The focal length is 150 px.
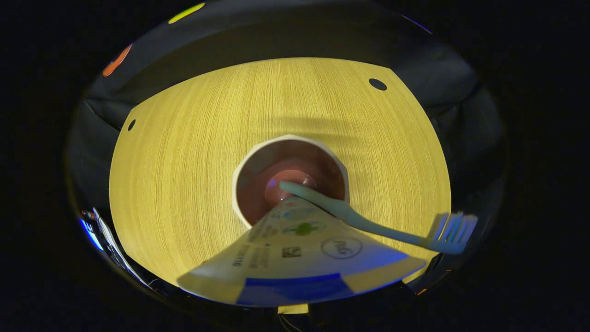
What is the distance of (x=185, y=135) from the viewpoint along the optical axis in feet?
0.968

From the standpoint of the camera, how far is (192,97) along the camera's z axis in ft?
1.066

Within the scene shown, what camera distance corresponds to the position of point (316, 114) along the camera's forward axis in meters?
0.302

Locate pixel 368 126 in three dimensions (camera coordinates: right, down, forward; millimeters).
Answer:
(172, -113, 297)

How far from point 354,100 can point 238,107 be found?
28.7 cm

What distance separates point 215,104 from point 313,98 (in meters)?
0.249

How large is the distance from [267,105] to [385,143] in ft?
0.956

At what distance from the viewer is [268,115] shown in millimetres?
301

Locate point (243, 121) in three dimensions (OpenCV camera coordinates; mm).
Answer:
(-111, -118, 298)

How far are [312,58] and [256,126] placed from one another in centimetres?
34.0

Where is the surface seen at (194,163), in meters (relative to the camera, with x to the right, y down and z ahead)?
(-0.223, -0.015, 0.279)

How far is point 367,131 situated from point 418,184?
0.667ft

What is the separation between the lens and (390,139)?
291 mm

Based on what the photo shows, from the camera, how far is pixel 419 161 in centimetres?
28.0

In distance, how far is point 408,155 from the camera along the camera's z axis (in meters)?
0.283

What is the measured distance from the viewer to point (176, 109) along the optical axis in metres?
0.318

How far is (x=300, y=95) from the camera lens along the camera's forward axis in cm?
31.4

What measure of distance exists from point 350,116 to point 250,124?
0.223 metres
